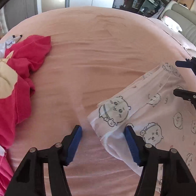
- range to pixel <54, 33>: 27 cm
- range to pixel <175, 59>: 34 cm
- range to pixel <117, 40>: 28 cm
